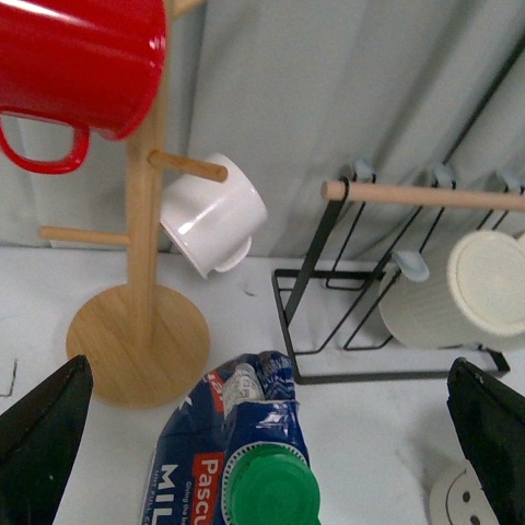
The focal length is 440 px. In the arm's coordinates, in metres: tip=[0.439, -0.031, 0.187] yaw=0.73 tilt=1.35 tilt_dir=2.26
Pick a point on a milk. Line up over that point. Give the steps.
Milk: pixel (237, 461)
Where the gripper would land: (212, 471)
Offset right in the image ≈ 0.008 m
Offset up in the image ≈ 0.001 m
Image right, in the arm's axes = (cos(yaw), sin(yaw)) = (cos(0.73), sin(0.73)) = (0.745, 0.667)
Image up, in the arm's axes = (-sin(yaw), cos(yaw)) = (-0.667, 0.745)
Move = offset right · image right + offset up · image up = 0.008 · (0.745, 0.667) + 0.001 · (-0.667, 0.745) = (0.005, 0.006) m
New position = tip + move = (0.439, -0.031) + (0.005, 0.006) = (0.444, -0.025) m
Distance to move = √(0.005² + 0.006²) = 0.008 m
Lined up before the move (within 0.02 m)? 0.008 < 0.02, so yes
